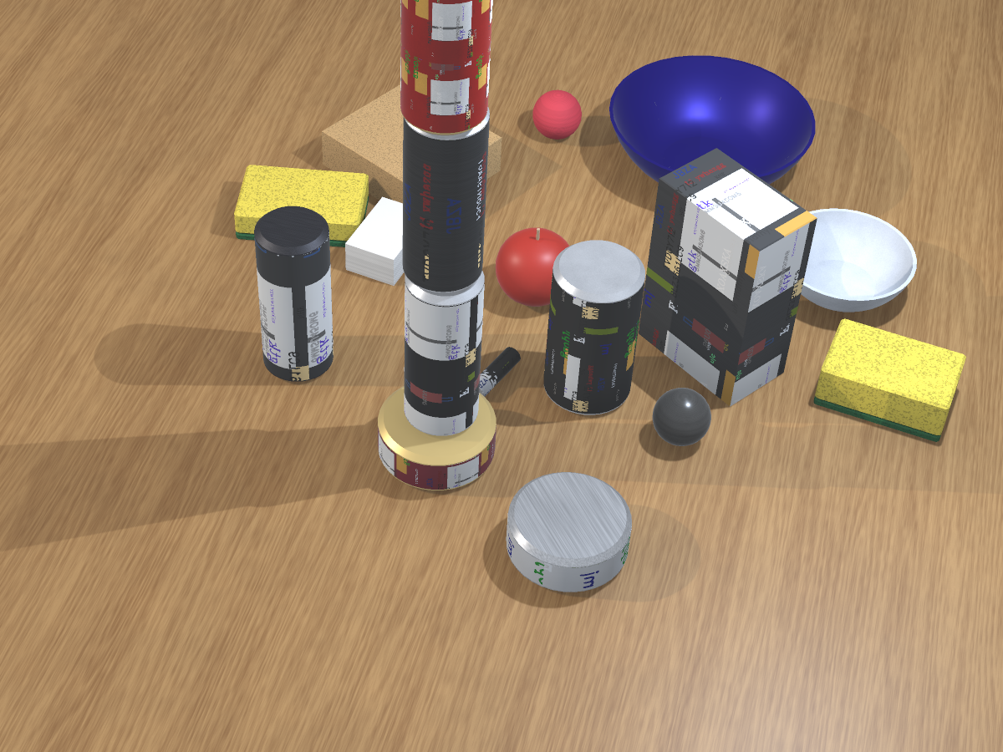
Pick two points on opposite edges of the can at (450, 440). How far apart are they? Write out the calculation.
Physical size ≈ 8.3 cm
Opposite edges: (378, 434), (494, 445)
Size in the image = √((494 - 378)² + (445 - 434)²) = 117 px
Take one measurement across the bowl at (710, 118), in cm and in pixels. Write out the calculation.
Physical size ≈ 17.3 cm
Opposite edges: (610, 117), (814, 121)
Size in the image = √((814 - 610)² + (121 - 117)²) = 204 px
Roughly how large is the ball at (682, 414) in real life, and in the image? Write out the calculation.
Physical size ≈ 4.2 cm
Opposite edges: (682, 388), (682, 445)
Size in the image = 445 - 388 = 57 px
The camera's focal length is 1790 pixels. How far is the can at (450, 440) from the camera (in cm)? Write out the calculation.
Depth = focal length · physical size / size in the image = 1790 · 8.3 / 117 = 127.0 cm
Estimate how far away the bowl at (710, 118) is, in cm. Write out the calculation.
Depth = focal length · physical size / size in the image = 1790 · 17.3 / 204 = 151.8 cm
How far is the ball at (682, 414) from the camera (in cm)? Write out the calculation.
Depth = focal length · physical size / size in the image = 1790 · 4.2 / 57 = 131.9 cm
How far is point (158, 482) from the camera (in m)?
1.274
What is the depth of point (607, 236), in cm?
148.5
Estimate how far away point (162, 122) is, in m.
1.567
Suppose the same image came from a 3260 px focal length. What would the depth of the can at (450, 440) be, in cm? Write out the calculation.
Depth = focal length · physical size / size in the image = 3260 · 8.3 / 117 = 231.3 cm
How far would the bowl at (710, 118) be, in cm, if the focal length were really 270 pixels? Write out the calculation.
Depth = focal length · physical size / size in the image = 270 · 17.3 / 204 = 22.9 cm
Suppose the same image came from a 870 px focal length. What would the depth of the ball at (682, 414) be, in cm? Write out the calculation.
Depth = focal length · physical size / size in the image = 870 · 4.2 / 57 = 64.1 cm
